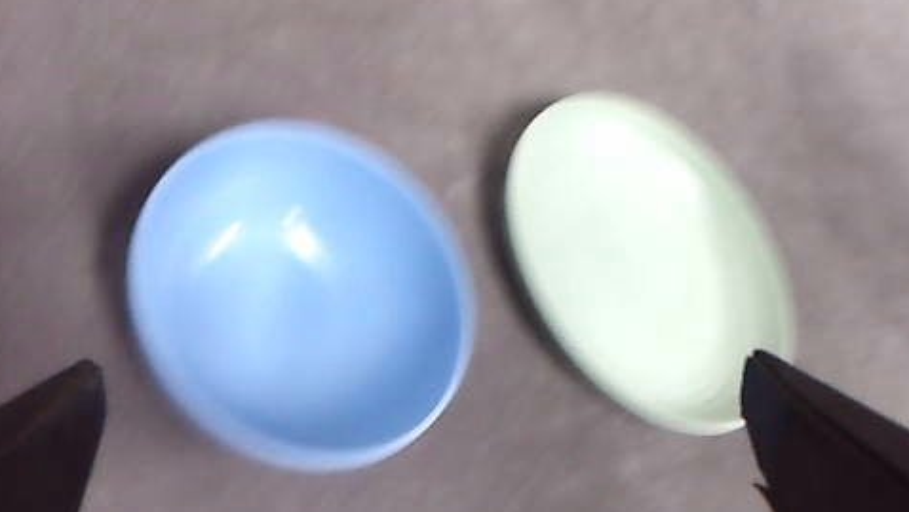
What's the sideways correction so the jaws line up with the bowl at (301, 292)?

0.056 metres left

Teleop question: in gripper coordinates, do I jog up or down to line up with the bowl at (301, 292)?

down

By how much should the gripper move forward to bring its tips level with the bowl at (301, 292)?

0.228 metres

